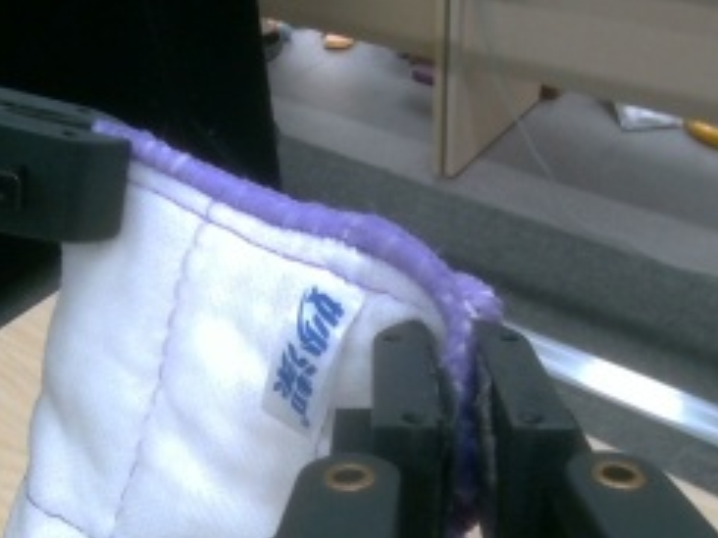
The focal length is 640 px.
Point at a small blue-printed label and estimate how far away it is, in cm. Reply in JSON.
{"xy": [295, 395], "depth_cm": 12.1}
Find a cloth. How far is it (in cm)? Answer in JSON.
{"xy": [228, 307], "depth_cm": 12.9}
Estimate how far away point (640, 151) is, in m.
1.841
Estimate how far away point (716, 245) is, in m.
1.534
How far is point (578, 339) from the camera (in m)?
1.352
